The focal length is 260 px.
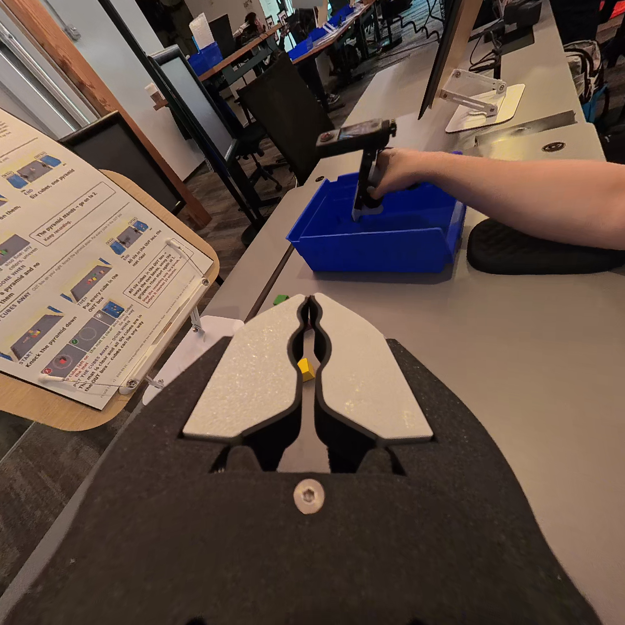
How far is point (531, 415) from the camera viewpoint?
0.283 m

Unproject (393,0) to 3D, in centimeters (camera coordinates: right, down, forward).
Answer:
(45.4, -174.9, 147.0)

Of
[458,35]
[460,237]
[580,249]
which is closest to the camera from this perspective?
[580,249]

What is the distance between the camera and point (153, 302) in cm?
41.1

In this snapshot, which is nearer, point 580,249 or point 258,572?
point 258,572

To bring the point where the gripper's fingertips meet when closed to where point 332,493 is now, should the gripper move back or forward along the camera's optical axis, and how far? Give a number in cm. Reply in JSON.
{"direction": "back", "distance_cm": 9.4}

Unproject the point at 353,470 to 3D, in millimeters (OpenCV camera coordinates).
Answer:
(49, 192, 317)

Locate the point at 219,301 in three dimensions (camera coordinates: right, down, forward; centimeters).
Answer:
(-23.4, -2.7, 66.1)

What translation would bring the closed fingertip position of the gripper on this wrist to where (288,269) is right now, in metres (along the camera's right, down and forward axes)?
(-0.057, -0.096, 0.484)

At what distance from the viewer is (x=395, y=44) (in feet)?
15.229

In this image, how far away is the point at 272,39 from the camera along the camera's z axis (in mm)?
2374

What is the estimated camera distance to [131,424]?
6.5cm

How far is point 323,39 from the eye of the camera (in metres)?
3.405

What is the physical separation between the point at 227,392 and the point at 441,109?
3.894 feet

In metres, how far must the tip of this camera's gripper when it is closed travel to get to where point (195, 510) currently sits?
0.108

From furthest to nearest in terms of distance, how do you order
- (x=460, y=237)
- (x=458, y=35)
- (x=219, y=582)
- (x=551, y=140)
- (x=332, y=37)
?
(x=332, y=37), (x=458, y=35), (x=551, y=140), (x=460, y=237), (x=219, y=582)

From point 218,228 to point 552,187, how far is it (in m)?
3.002

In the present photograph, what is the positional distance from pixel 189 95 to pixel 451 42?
2.430ft

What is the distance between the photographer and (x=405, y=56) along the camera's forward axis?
3977 millimetres

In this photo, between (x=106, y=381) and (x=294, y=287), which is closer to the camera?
(x=106, y=381)

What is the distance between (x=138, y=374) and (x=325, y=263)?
372mm

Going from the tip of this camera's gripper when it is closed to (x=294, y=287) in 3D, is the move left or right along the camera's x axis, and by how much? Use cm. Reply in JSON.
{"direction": "left", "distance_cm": 3.8}

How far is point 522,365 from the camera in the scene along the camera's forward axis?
31.5 cm

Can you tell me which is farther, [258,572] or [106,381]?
[106,381]

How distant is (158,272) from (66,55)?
2.934 metres

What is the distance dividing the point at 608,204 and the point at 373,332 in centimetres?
43.0

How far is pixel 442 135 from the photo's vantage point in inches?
31.07
